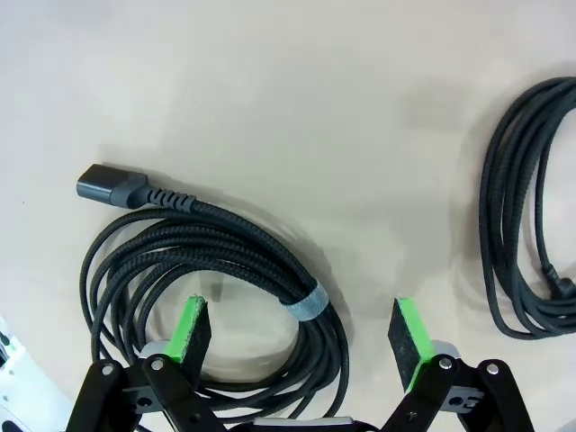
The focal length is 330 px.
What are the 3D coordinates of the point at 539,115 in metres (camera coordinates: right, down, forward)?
(0.104, -0.044, 0.101)

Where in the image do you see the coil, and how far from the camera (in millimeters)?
[526,226], 128 millimeters

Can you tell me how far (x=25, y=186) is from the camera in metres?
0.142

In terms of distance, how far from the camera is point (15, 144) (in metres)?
0.132

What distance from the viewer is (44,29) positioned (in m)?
0.108

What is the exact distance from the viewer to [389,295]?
0.147 meters

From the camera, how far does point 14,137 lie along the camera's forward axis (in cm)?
13.1

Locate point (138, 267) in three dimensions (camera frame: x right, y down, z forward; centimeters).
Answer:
(-6.8, 2.1, 13.6)

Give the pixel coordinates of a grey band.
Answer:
(303, 305)

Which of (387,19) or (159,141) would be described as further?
(159,141)

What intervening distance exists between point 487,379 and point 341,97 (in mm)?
111

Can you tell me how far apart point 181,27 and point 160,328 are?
6.03 inches

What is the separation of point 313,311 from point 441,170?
3.13 inches

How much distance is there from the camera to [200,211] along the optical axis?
0.422ft

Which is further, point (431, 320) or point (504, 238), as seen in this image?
point (431, 320)

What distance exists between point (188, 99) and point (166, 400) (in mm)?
108

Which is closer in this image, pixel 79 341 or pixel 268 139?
pixel 268 139

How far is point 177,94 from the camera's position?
0.394ft

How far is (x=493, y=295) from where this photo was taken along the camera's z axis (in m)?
0.129
